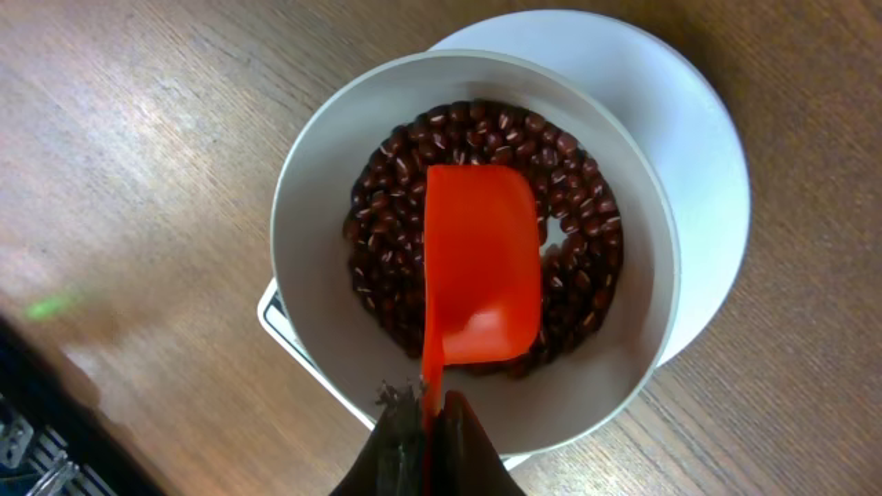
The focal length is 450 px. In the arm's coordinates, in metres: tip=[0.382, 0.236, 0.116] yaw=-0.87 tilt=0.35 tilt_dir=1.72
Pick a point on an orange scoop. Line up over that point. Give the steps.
Orange scoop: at (480, 262)
Where the gripper would land: (460, 366)
Offset right in the picture ≈ 0.003 m
Offset up in the picture ≈ 0.027 m
Picture right, in the arm's axes = (cos(yaw), sin(yaw)) = (cos(-0.87), sin(-0.87)) = (0.645, -0.764)
Picture up, in the arm's axes = (-sin(yaw), cos(yaw)) = (0.764, 0.645)
Move = offset right · picture right + offset up · picture up = 0.003 · (0.645, -0.764) + 0.027 · (0.764, 0.645) = (0.023, 0.015) m
Target = tip + move = (0.382, 0.236) + (0.023, 0.015) = (0.405, 0.251) m
Length of the move = √(0.023² + 0.015²) = 0.027 m
Lined up already (within 0.02 m)? 0.027 ≥ 0.02, so no
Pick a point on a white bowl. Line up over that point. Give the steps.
White bowl: at (310, 193)
Where the gripper would land: (460, 366)
Offset right in the picture ≈ -0.058 m
Offset up in the picture ≈ 0.038 m
Picture right, in the arm's axes = (cos(yaw), sin(yaw)) = (cos(-0.87), sin(-0.87)) = (0.645, -0.764)
Picture up, in the arm's axes = (-sin(yaw), cos(yaw)) = (0.764, 0.645)
Move = offset right · picture right + offset up · picture up = -0.058 · (0.645, -0.764) + 0.038 · (0.764, 0.645) = (-0.008, 0.069) m
Target = tip + move = (0.382, 0.236) + (-0.008, 0.069) = (0.374, 0.305) m
Length of the move = √((-0.008)² + 0.069²) = 0.069 m
Lined up already (within 0.02 m)? 0.069 ≥ 0.02, so no
